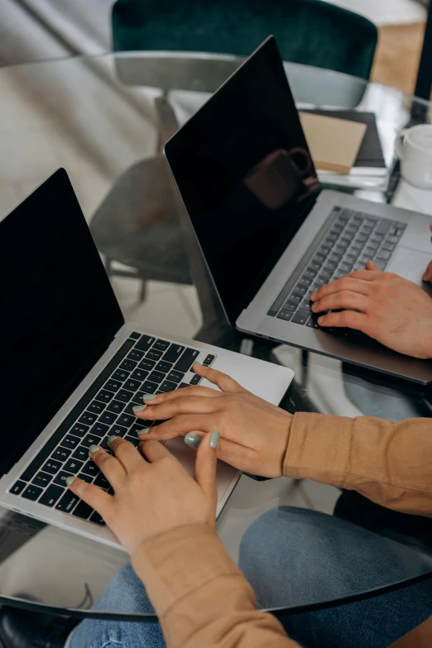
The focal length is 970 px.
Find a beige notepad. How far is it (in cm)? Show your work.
Position in the image: (333, 141)
Edge pixels: (300, 113), (355, 160)
Span in pixels = √((355 − 300)² + (160 − 113)²) = 72 px
Real span ≈ 11.6 cm
Depth = focal length × real span ÷ span in pixels = 970 × 11.6 ÷ 72 = 156.3 cm
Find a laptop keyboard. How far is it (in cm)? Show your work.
Position in the image: (105, 420)
Edge pixels: (34, 501), (173, 343)
Span in pixels = √((173 − 34)² + (501 − 343)²) = 210 px
Real span ≈ 24.9 cm
Depth = focal length × real span ÷ span in pixels = 970 × 24.9 ÷ 210 = 115.0 cm
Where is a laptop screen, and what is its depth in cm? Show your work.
Position in the image: (244, 176)
Edge pixels: (234, 320), (271, 37)
Span in pixels = √((271 − 234)² + (320 − 37)²) = 285 px
Real span ≈ 38.8 cm
Depth = focal length × real span ÷ span in pixels = 970 × 38.8 ÷ 285 = 132.1 cm
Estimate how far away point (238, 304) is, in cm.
128.5
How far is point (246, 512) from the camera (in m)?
1.091
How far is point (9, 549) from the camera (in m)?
1.067
